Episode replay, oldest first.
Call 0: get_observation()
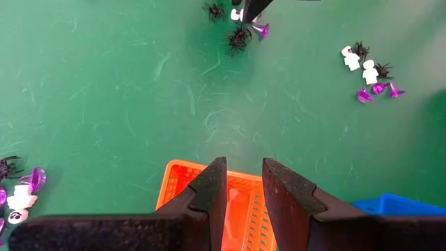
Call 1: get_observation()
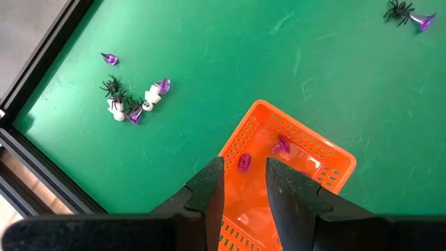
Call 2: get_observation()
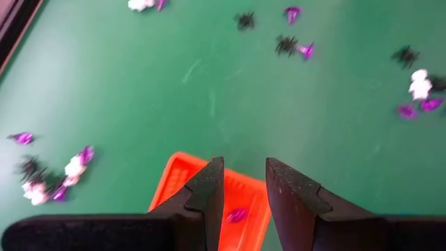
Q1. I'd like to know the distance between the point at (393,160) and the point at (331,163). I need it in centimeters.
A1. 7.4 cm

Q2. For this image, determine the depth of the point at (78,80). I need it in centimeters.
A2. 32.2 cm

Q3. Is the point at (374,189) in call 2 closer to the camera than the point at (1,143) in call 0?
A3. no

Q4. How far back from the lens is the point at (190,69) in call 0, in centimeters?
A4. 28.2 cm

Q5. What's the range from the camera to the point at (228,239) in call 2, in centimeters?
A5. 26.5 cm

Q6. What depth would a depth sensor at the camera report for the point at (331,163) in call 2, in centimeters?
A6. 27.5 cm

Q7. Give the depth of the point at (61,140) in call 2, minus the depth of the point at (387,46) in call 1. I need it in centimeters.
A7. 4.1 cm

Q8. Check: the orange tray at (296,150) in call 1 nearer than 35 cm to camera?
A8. yes

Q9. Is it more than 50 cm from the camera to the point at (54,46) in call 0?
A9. no

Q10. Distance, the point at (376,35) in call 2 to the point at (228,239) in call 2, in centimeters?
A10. 32.7 cm

